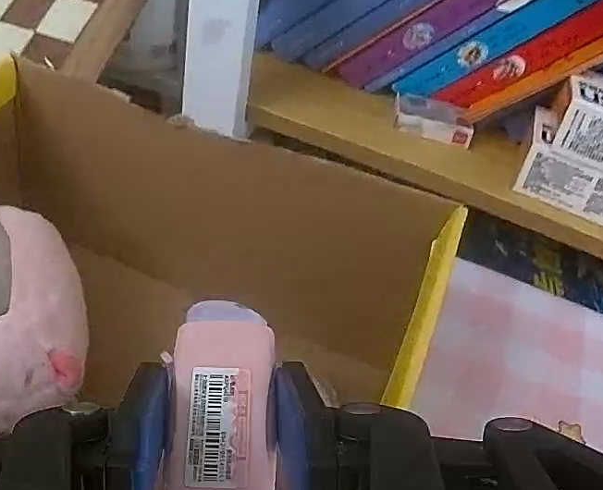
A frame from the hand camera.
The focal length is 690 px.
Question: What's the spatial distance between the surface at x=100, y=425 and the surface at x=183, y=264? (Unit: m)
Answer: about 0.271 m

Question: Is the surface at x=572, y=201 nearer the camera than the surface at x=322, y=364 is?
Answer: no

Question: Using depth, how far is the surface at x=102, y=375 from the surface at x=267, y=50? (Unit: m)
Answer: about 0.289 m

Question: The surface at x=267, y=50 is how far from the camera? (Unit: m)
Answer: about 0.512 m

